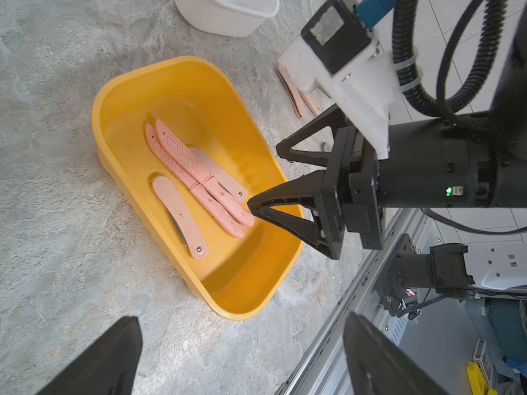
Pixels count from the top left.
Operator: Along the gripper's pointing direction, how far is the fingertip plane from the pink knife seen at (183, 156)? (in millimeters) Roughly is fine.
Robot: 206 millimetres.
Operator: Should the end effector go left or right so it's aligned with the pink knife seen at (183, 156)?
Robot: Left.
